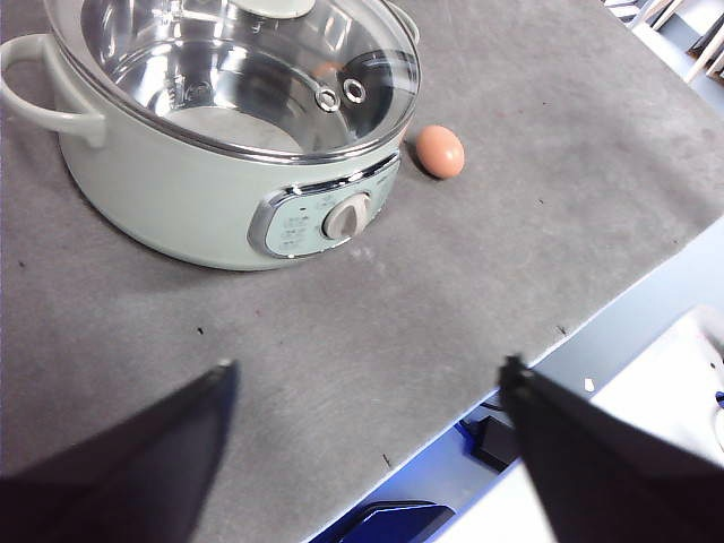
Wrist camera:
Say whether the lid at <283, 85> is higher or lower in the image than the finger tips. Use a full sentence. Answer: In the image, the lid at <283, 85> appears higher than the finger tips.
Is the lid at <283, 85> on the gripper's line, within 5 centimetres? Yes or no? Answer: no
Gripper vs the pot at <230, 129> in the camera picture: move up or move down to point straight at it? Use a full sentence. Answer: To line up on the pot at <230, 129>, the camera view shows the gripper should go up.
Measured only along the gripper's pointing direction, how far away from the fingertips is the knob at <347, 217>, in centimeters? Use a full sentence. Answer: The along-axis distance from the fingertips to the knob at <347, 217> works out to 22.2 centimetres.
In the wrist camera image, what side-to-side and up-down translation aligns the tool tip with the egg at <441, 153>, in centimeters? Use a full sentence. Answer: Relative to where the gripper currently aims, the egg at <441, 153> lies 7.1 centimetres to the right and 0.3 centimetres up.
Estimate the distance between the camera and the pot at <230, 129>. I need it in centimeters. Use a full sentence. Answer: Seen from the camera, the pot at <230, 129> lies at a depth of 45.8 centimetres.
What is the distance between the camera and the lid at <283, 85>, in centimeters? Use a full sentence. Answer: In this image, the depth of the lid at <283, 85> is roughly 45.5 centimetres.
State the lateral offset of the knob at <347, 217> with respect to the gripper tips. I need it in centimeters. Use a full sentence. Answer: With respect to the gripper tips, the lateral displacement of the knob at <347, 217> is 1.5 centimetres to the left.
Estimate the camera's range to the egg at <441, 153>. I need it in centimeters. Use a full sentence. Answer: In this image, the depth of the egg at <441, 153> is roughly 51.4 centimetres.
